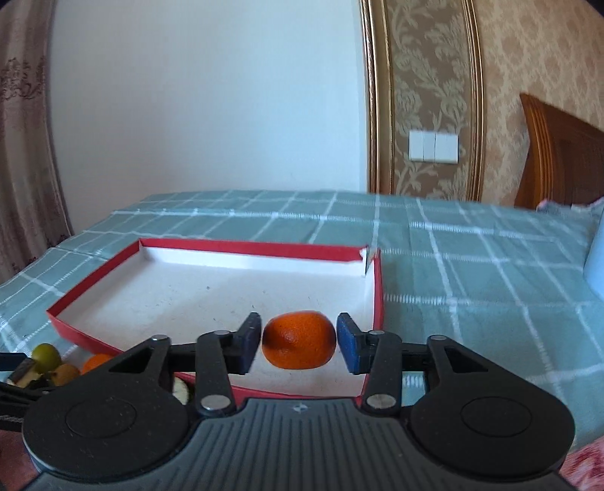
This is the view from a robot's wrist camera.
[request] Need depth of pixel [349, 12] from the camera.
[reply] 64.3 centimeters
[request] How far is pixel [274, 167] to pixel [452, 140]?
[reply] 58.0 centimeters
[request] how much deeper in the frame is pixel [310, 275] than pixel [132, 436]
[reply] 27.4 centimeters
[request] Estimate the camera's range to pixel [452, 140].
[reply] 73.8 centimeters
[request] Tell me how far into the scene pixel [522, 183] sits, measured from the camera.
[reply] 79.4 centimeters
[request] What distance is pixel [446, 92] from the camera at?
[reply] 67.4 centimeters
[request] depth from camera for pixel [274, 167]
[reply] 87.4 centimeters
